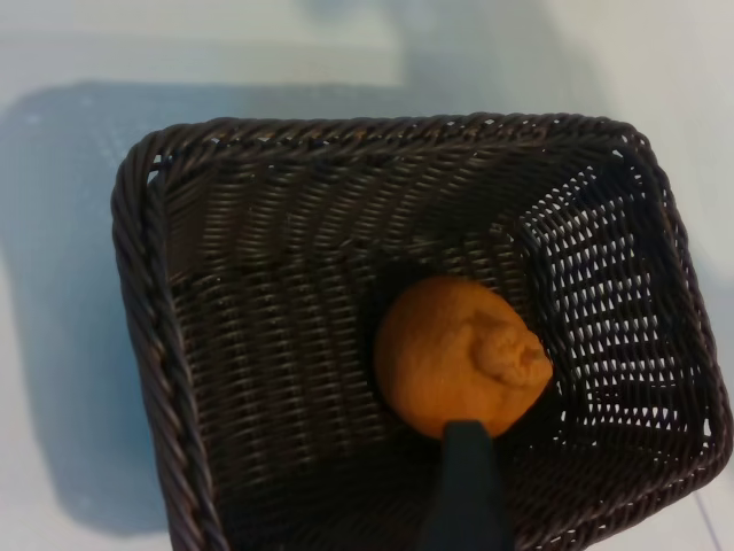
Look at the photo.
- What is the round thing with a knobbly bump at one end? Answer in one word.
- Orange
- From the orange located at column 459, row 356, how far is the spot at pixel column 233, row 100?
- Approximately 14.8 cm
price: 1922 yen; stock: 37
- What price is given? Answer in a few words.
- 1922 yen
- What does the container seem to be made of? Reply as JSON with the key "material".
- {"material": "woven wicker or plastic rattan"}
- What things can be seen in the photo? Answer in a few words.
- a dark woven basket, an orange fruit, a pale surface, a dark gripper part
